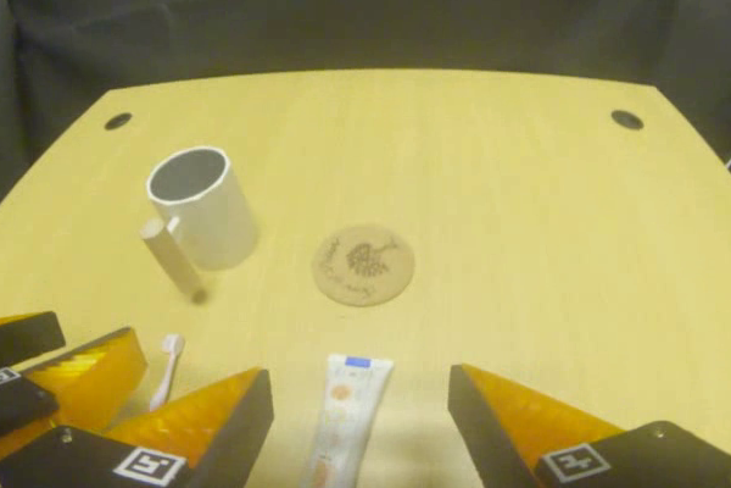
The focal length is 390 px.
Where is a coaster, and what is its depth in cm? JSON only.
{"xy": [361, 266], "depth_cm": 35.6}
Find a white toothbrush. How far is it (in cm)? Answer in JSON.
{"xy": [172, 345], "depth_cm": 28.5}
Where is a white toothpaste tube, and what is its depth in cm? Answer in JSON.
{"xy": [356, 376], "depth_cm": 26.2}
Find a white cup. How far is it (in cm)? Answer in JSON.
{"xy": [215, 242], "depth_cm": 33.4}
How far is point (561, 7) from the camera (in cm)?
50.7
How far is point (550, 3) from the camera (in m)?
0.505
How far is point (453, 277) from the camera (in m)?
0.339
